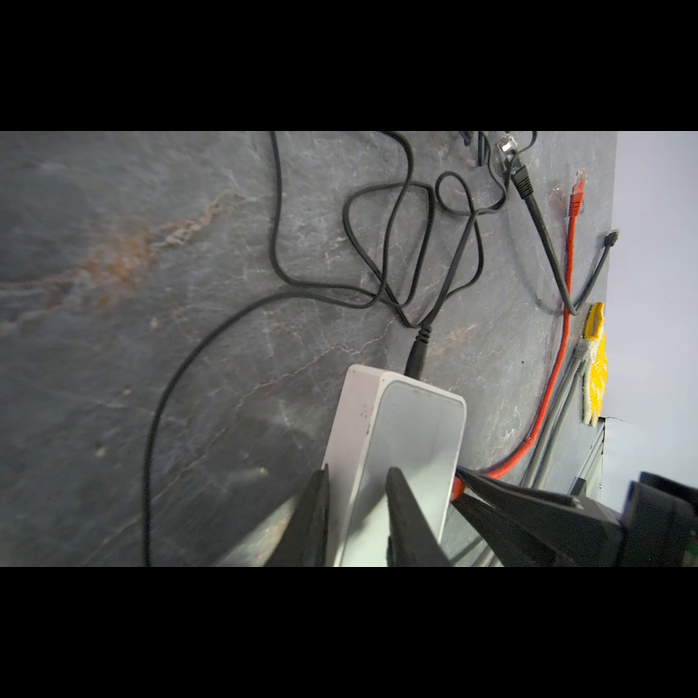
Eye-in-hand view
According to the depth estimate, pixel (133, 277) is 0.066m from the camera.
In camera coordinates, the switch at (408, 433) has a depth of 0.100m.
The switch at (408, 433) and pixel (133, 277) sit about 0.101m from each other.
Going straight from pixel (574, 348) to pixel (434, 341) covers 0.332m.
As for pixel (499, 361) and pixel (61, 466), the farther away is pixel (499, 361).
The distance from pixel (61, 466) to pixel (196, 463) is 0.029m.
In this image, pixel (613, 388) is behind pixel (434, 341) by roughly 0.398m.
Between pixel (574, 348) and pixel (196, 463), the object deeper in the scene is pixel (574, 348).
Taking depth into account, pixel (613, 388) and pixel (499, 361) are 0.578m apart.
